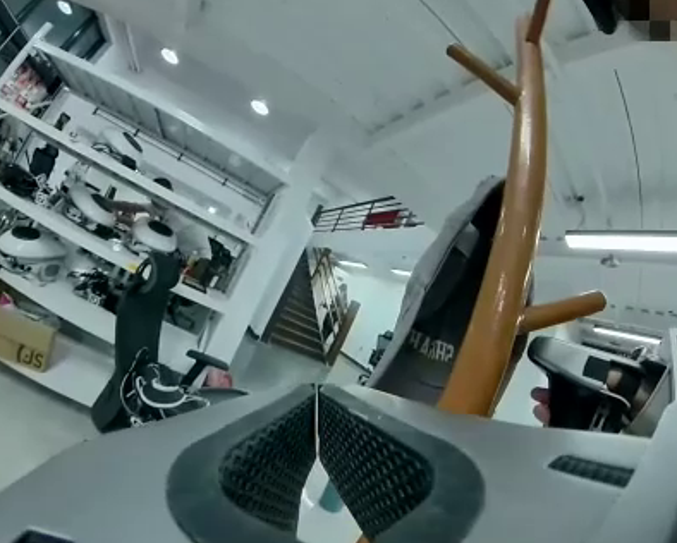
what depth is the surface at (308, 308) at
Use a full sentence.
The camera sees the surface at (308, 308) at a depth of 4.854 m.
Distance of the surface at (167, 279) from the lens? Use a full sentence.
Seen from the camera, the surface at (167, 279) lies at a depth of 1.021 m.
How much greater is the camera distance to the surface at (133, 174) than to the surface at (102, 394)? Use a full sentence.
Seen from the camera, the surface at (133, 174) lies further off than the surface at (102, 394) by about 0.272 m.
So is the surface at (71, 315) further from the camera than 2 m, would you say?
No.
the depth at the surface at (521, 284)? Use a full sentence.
The photo places the surface at (521, 284) at a depth of 0.158 m.
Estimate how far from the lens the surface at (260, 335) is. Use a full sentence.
Seen from the camera, the surface at (260, 335) lies at a depth of 3.930 m.
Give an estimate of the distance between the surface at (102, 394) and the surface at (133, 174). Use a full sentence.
The surface at (102, 394) and the surface at (133, 174) sit about 1.097 m from each other.
